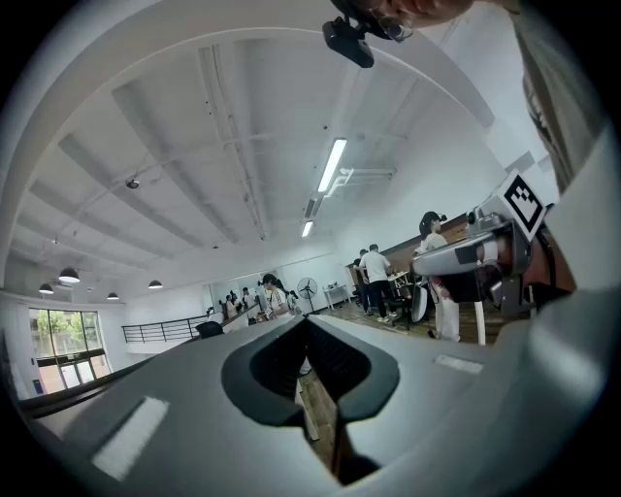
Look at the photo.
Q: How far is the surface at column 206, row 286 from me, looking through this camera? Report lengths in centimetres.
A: Roughly 485.2 cm from the viewpoint.
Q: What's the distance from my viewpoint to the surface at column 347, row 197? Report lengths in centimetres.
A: About 415.9 cm.
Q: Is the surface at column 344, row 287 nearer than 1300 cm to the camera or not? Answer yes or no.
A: Yes
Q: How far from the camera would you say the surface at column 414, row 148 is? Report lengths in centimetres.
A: Its depth is about 206.9 cm.
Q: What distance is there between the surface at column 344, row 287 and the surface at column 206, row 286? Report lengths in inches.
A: ~217.2 in
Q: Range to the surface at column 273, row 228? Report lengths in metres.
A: 5.315 m from the camera.
